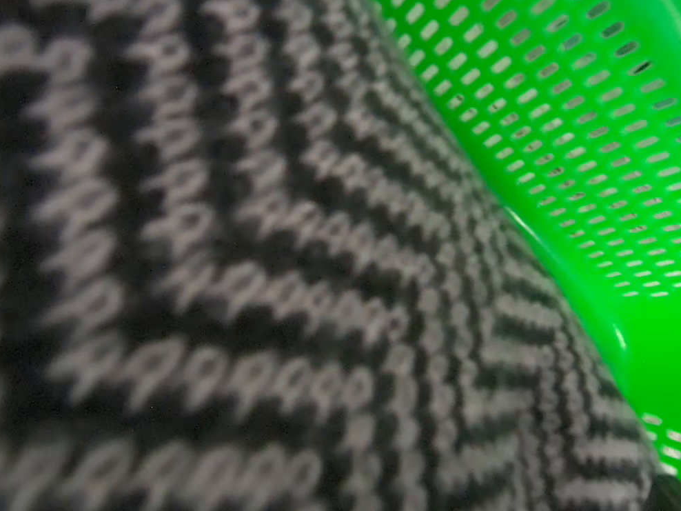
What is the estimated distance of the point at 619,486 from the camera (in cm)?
8.5

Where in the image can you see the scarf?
[173,241]

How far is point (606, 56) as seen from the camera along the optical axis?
113mm

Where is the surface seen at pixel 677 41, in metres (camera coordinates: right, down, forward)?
(0.084, -0.050, 0.102)

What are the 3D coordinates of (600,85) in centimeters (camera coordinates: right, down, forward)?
(7.4, -4.5, 12.0)

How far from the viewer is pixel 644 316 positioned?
175 millimetres

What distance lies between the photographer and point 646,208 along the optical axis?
5.56 inches

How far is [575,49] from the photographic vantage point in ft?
0.382

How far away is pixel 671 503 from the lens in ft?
0.247

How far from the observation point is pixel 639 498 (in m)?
0.085

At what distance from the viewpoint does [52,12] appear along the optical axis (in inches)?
2.04
